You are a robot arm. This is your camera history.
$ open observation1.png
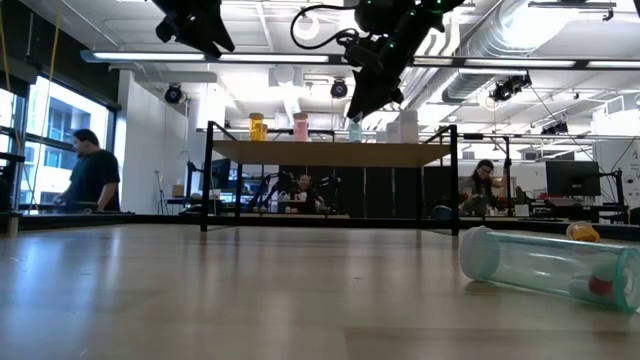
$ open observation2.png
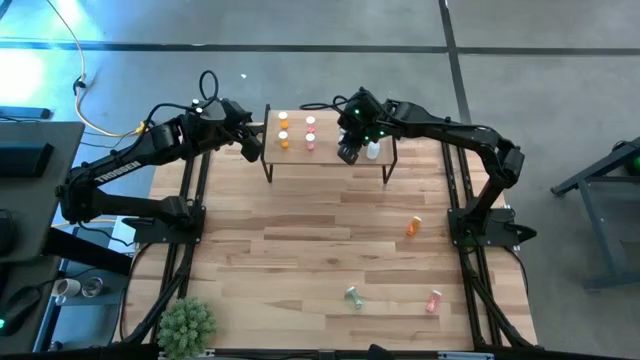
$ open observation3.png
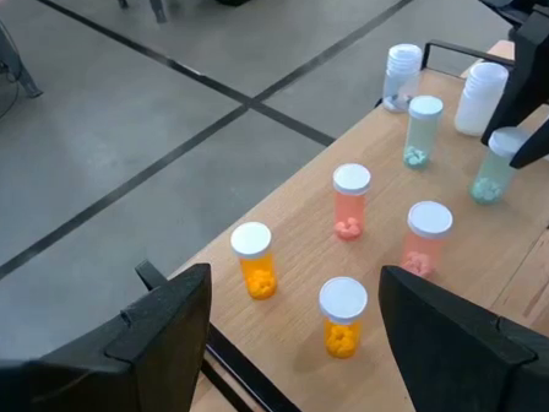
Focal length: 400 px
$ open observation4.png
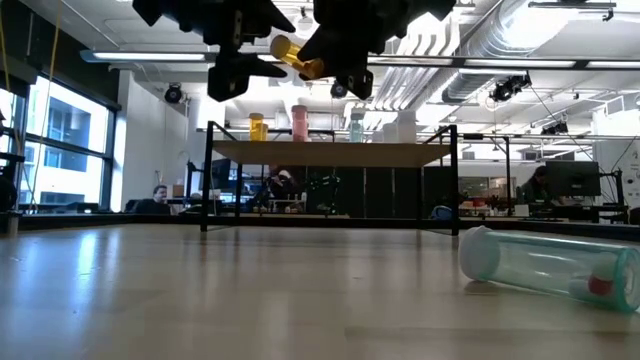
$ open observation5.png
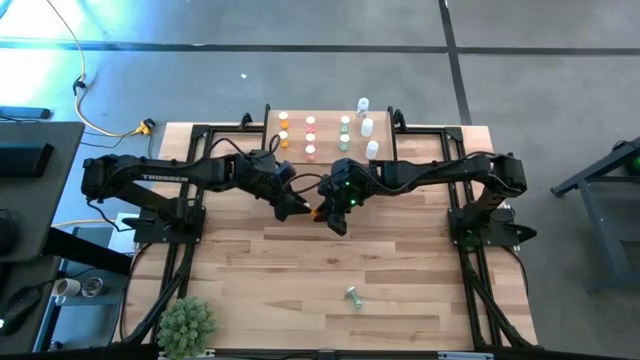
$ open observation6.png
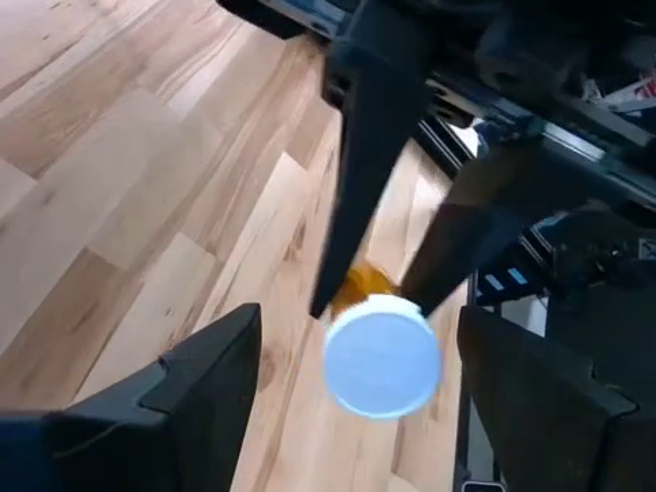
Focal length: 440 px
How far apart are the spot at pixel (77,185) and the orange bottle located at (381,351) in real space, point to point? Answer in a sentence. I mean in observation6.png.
The straight-line distance between the spot at pixel (77,185) and the orange bottle located at (381,351) is 26.1 centimetres.
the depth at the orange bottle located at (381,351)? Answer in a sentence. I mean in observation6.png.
The orange bottle located at (381,351) appears at a camera distance of 10.6 centimetres.
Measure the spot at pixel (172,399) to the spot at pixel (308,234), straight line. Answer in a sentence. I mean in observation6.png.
distance from the spot at pixel (172,399) to the spot at pixel (308,234) is roughly 35.9 centimetres
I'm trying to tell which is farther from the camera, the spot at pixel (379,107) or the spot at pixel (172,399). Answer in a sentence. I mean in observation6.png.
Between the spot at pixel (172,399) and the spot at pixel (379,107), the one that lies farther from the camera is the spot at pixel (379,107).
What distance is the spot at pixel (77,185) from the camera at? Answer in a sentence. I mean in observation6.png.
In camera coordinates, the spot at pixel (77,185) has a depth of 28.7 centimetres.
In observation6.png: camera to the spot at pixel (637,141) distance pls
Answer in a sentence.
The spot at pixel (637,141) appears at a camera distance of 13.7 centimetres.
